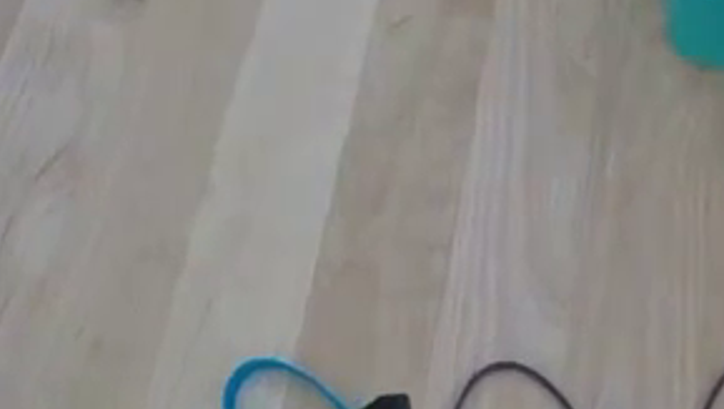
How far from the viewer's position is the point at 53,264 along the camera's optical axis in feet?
1.019

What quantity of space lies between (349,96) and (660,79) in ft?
0.405

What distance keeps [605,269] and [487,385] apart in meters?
0.060

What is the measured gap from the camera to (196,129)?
1.078 feet

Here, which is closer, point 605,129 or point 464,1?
point 605,129

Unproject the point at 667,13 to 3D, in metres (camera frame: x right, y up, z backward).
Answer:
(0.123, 0.078, -0.318)

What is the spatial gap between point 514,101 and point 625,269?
0.081 metres

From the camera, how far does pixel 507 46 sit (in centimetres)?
32.9

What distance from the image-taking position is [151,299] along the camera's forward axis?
0.984ft

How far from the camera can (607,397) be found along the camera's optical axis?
0.860 ft

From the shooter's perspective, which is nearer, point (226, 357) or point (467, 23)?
point (226, 357)

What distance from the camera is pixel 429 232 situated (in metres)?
0.297

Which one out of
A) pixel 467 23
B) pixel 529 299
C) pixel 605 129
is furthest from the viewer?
pixel 467 23

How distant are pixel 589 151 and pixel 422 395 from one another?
11.3 cm

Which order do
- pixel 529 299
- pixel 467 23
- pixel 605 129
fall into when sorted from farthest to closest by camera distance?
1. pixel 467 23
2. pixel 605 129
3. pixel 529 299

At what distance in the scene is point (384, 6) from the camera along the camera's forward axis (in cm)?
34.4

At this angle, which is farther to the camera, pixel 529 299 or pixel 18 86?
pixel 18 86

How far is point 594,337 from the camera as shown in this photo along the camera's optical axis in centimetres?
27.2

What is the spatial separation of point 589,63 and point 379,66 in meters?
0.084

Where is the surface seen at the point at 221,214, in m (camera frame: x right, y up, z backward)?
(-0.049, -0.004, -0.311)

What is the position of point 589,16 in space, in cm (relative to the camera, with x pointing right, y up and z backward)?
(9.4, 7.8, -33.1)

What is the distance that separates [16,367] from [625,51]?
0.251 meters

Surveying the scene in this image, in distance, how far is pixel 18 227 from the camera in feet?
1.046
